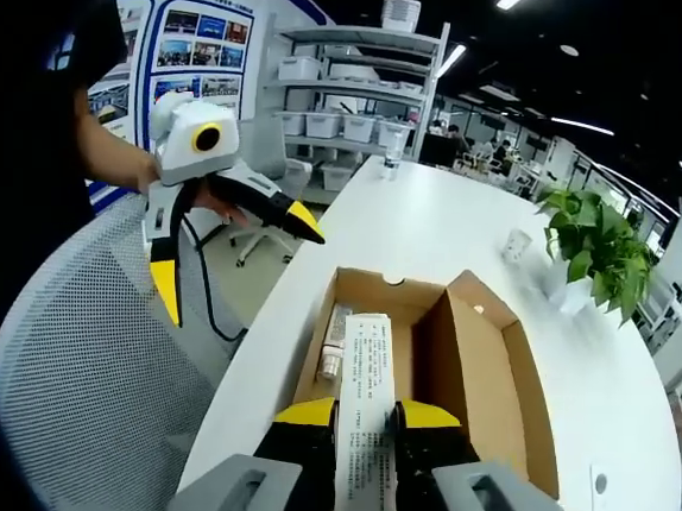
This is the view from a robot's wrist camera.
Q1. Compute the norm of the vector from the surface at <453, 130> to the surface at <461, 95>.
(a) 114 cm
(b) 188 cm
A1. a

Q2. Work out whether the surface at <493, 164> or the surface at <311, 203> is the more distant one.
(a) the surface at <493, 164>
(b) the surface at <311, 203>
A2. a

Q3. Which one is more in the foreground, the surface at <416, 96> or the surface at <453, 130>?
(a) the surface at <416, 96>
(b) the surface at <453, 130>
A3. a

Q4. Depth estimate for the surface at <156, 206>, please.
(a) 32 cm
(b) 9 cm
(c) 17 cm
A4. c

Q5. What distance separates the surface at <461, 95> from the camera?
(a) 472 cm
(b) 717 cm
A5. a

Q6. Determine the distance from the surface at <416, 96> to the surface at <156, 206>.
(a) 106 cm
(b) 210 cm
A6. b

